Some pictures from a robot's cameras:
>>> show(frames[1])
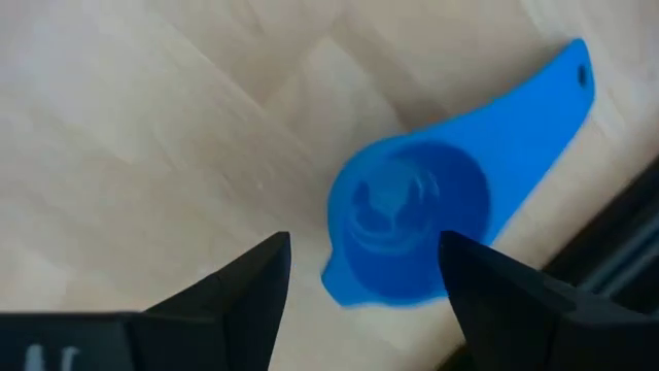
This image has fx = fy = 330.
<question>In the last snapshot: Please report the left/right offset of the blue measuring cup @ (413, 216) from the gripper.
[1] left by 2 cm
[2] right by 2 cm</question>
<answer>2</answer>
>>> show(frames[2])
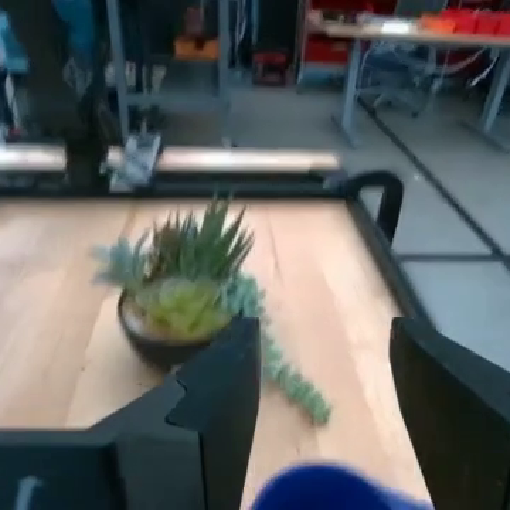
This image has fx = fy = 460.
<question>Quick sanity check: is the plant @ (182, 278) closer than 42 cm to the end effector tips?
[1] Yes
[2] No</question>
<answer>1</answer>
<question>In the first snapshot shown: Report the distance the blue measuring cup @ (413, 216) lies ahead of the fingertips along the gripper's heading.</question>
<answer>3 cm</answer>
